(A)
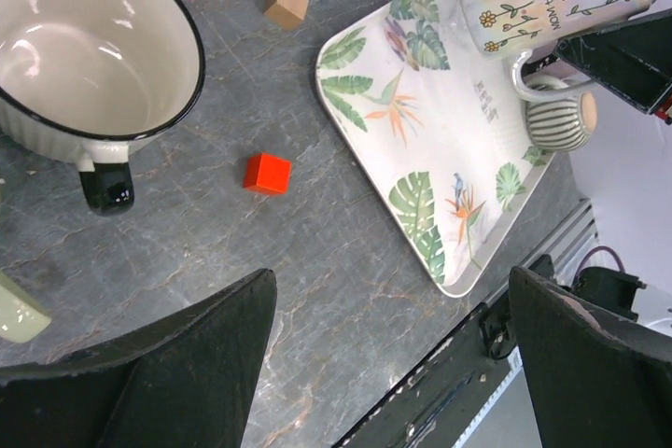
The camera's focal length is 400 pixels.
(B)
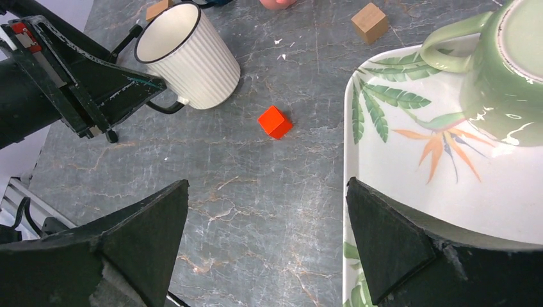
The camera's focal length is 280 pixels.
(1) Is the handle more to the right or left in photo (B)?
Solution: right
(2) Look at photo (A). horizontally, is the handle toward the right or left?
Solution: left
